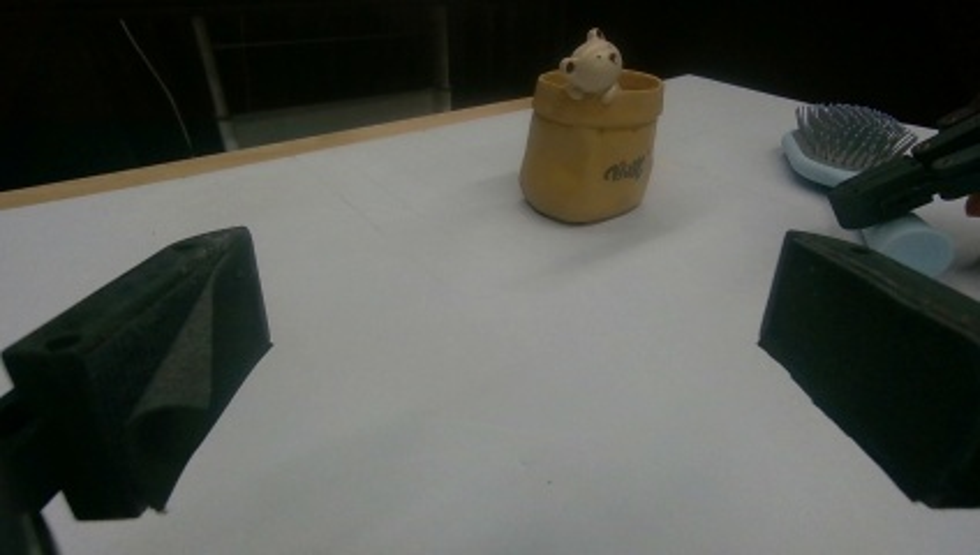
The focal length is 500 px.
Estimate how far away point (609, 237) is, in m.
0.299
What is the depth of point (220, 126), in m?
1.489
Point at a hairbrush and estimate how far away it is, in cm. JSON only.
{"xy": [854, 142], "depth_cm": 34.8}
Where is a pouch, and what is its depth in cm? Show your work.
Location: (590, 144)
Opposite edges: (529, 134), (650, 155)
Span in pixels = √((650 - 529)² + (155 - 134)²) = 123 px
Physical span ≈ 7.4 cm
Distance = focal length × physical span / span in pixels = 500 × 7.4 / 123 = 30.1 cm
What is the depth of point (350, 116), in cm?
174.7
